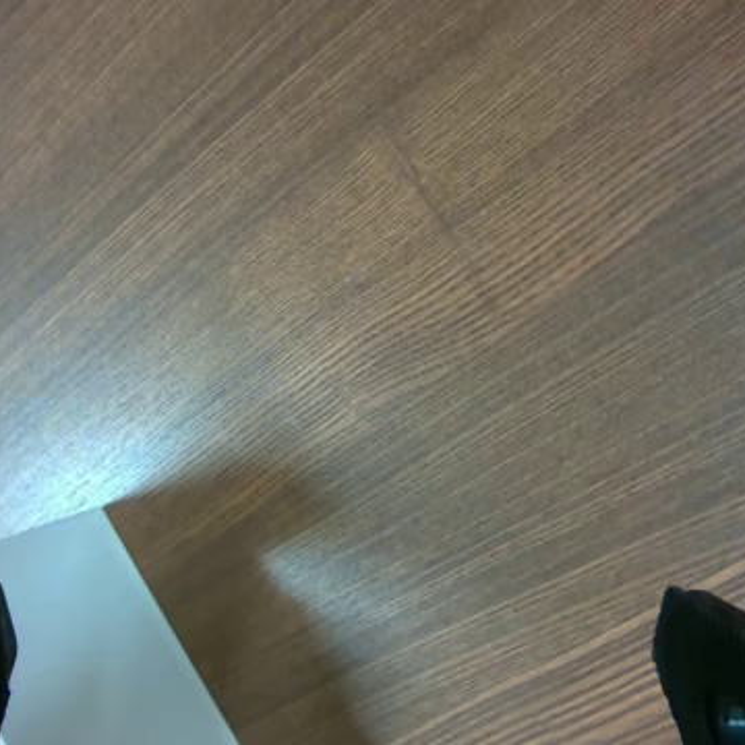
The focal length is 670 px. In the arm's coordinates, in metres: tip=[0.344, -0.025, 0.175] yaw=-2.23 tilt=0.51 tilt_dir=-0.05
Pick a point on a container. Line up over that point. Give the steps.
Container: at (94, 630)
Where the gripper would land: (493, 449)
Gap right in the picture: about -0.166 m
Gap up in the picture: about -0.082 m
Picture right, in the arm's axes = (cos(yaw), sin(yaw)) = (cos(-2.23), sin(-2.23)) = (-0.612, -0.790)
Picture up, in the arm's axes = (-sin(yaw), cos(yaw)) = (0.790, -0.612)
Move = gap right * picture right + gap up * picture up = -0.166 * (-0.612, -0.790) + (-0.082) * (0.790, -0.612) = (0.037, 0.181) m
Target = tip + move = (0.344, -0.025) + (0.037, 0.181) = (0.381, 0.156) m
Distance to move = sqrt(0.037^2 + 0.181^2) = 0.185 m
Lined up already (within 0.02 m)? 0.185 >= 0.02, so no
